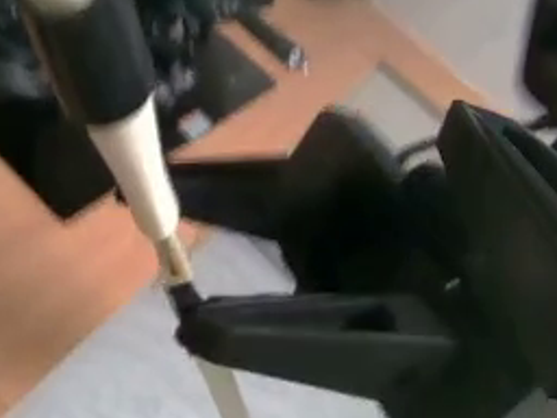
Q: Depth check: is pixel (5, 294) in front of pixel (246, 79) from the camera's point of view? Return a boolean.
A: True
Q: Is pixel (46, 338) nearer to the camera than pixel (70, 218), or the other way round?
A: Pixel (46, 338).
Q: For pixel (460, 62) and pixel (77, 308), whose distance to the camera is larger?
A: Pixel (460, 62).
